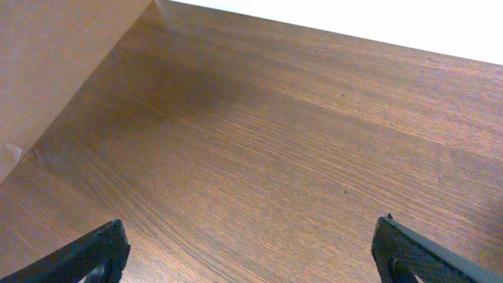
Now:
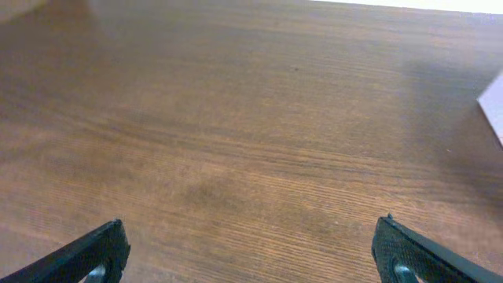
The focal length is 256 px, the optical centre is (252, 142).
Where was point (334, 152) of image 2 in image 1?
out of view
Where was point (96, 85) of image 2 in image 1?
[164, 177]
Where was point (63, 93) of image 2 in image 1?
[141, 184]
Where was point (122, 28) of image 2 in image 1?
[187, 88]
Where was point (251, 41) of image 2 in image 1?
[307, 129]
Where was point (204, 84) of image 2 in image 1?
[251, 197]
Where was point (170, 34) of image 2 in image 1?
[228, 104]
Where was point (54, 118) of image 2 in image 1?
[136, 215]
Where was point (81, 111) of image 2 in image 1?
[154, 210]
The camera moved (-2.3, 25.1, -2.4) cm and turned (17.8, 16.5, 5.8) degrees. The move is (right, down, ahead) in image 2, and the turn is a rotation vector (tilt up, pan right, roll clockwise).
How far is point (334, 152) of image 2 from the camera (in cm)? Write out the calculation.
In image 1: out of view, so can't triangulate
Estimated depth ≈ 24.1 cm
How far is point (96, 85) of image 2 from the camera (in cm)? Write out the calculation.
In image 1: (164, 177)
Lens distortion: small
With the camera's turn undone = (164, 177) rotated by (-17.8, -16.5, -5.8) degrees = (62, 296)
Shift in y = 296 - 85 = 211 px
Pixels from centre = 296 - 142 = 154 px
Depth = (focal length × move down - pixels from centre × move ahead) / shift = (256 × 25.1 - 154 × (-2.4)) / 211 = (6425.6 - (-369.6)) / 211 = 6795.2 / 211 = 32.2 cm
